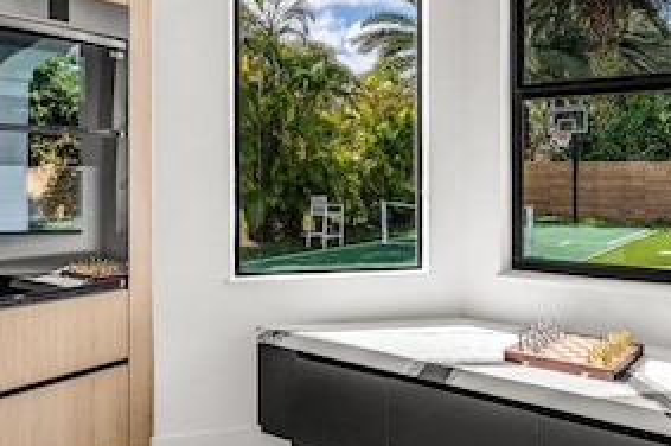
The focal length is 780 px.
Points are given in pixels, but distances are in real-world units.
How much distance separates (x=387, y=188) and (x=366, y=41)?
672mm

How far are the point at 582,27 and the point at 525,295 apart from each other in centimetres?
115

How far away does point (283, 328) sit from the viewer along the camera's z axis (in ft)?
10.9

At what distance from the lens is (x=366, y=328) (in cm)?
325

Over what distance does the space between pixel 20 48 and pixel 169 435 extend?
162cm

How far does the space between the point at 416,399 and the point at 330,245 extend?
0.99 m

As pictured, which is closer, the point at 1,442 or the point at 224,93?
the point at 1,442

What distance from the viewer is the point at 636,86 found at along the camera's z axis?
2968 millimetres

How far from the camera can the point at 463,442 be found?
2624 millimetres

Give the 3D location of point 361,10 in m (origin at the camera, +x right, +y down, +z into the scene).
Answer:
(0.13, -0.96, 3.48)

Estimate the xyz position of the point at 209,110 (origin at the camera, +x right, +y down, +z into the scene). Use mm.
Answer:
(-514, -475, 3319)

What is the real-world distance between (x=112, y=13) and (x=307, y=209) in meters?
1.14

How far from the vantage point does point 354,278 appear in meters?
3.47

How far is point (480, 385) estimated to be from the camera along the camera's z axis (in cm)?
257

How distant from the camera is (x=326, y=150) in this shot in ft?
11.5

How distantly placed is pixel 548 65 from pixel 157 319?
1.94 metres

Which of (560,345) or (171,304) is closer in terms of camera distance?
(560,345)

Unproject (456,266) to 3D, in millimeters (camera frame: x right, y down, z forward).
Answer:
(558, 197, 3524)

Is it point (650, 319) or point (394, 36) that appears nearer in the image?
point (650, 319)

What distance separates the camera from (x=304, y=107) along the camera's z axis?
11.4 ft

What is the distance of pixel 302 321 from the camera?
11.3 feet
